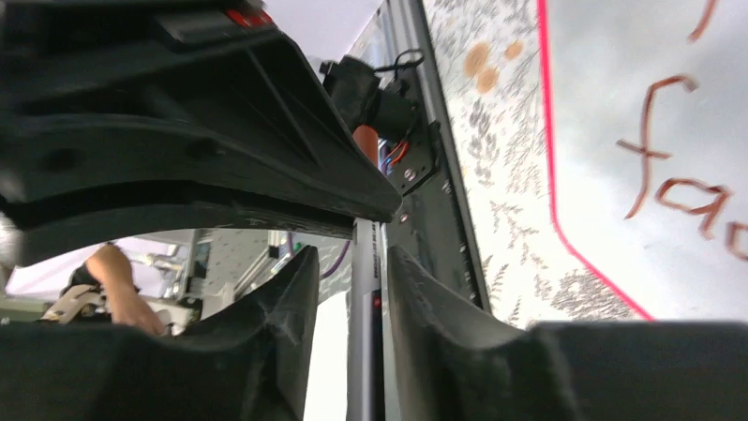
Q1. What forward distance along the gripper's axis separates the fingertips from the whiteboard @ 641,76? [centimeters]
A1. Looks like 6.2 cm.

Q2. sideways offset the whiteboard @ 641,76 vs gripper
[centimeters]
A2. That's 11.8 cm to the right.

